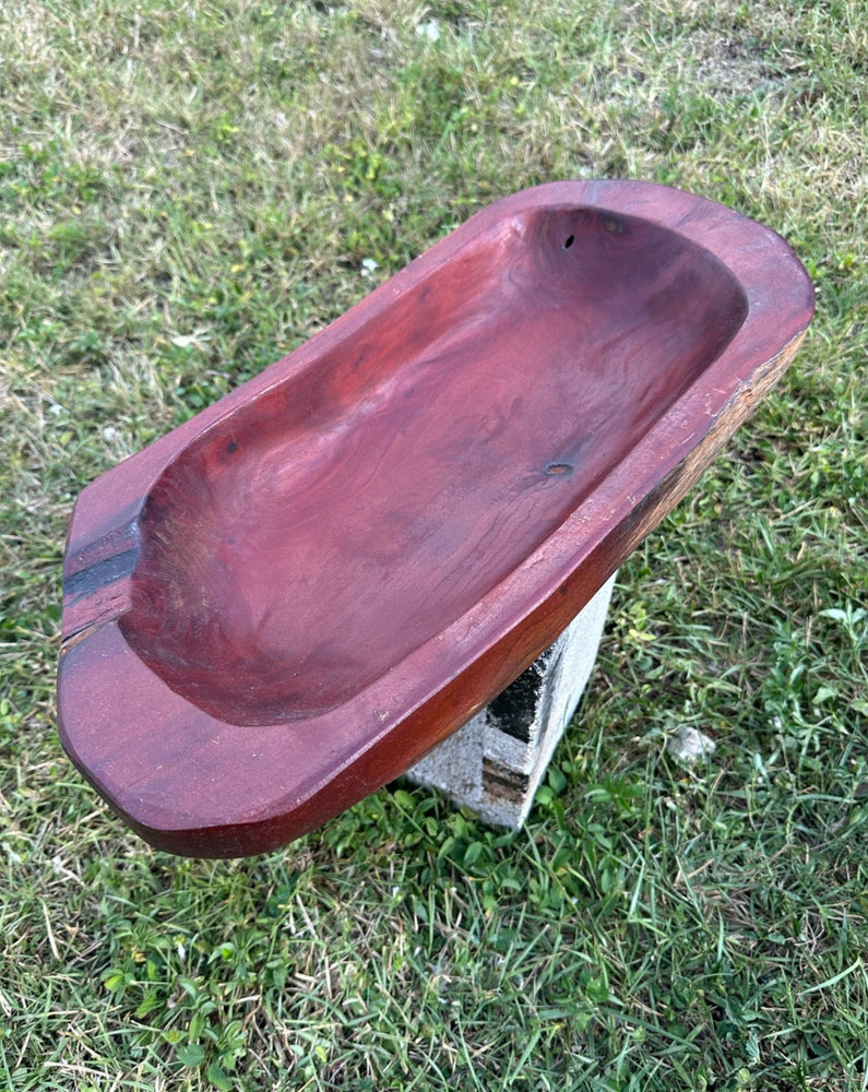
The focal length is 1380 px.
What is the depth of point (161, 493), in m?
1.000
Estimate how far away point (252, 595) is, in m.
1.017
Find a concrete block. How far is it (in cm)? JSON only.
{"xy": [519, 727], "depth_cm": 108.9}
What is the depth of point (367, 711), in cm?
84.9
